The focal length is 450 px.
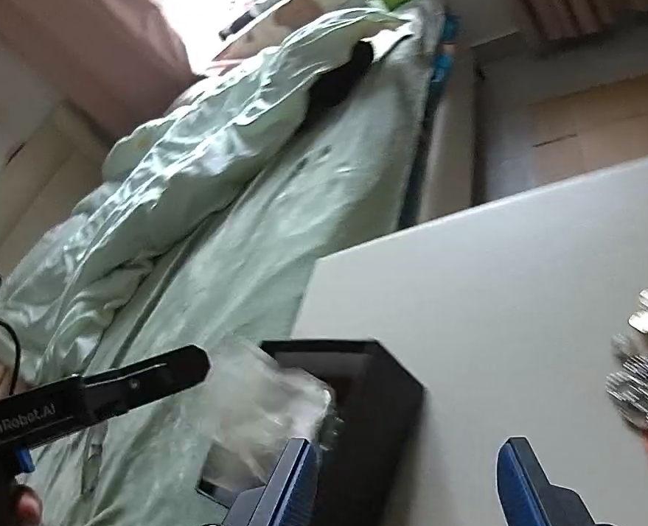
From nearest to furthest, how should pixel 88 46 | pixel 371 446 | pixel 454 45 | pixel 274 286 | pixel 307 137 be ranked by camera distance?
pixel 371 446
pixel 274 286
pixel 307 137
pixel 454 45
pixel 88 46

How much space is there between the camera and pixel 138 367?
0.590 ft

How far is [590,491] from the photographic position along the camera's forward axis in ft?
0.531

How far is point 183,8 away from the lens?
213.8 cm

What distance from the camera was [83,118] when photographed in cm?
226.9

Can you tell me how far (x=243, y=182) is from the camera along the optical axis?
0.800m

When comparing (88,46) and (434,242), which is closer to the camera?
(434,242)

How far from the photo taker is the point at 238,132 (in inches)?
32.24

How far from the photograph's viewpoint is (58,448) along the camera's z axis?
0.694 meters

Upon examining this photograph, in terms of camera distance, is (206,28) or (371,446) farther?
(206,28)

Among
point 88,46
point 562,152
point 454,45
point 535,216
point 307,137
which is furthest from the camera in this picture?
point 88,46

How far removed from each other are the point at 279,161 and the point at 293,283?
360 millimetres

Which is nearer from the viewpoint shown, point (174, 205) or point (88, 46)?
point (174, 205)

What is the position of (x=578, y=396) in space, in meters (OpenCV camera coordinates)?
(0.129, 0.066, 0.199)

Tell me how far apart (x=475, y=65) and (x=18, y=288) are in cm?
174.8

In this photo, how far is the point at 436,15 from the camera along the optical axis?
1.185 m

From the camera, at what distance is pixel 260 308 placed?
18.56 inches

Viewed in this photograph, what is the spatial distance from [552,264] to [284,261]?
304 millimetres

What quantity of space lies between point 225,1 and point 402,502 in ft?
9.623

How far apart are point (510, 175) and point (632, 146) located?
32.7cm

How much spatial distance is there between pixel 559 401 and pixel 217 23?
276.8cm

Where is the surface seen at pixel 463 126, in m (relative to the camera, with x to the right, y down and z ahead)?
(0.331, -0.349, 1.060)

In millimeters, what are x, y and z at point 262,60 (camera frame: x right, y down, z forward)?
(-206, -620, 1283)
